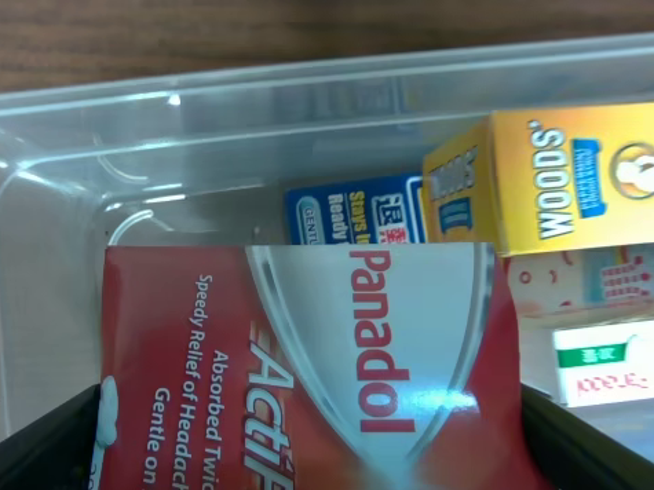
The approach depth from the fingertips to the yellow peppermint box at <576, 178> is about 4.9 cm.
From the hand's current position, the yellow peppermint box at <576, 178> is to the right.
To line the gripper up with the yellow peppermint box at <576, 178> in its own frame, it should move 7.9 cm to the right and 3.6 cm up.
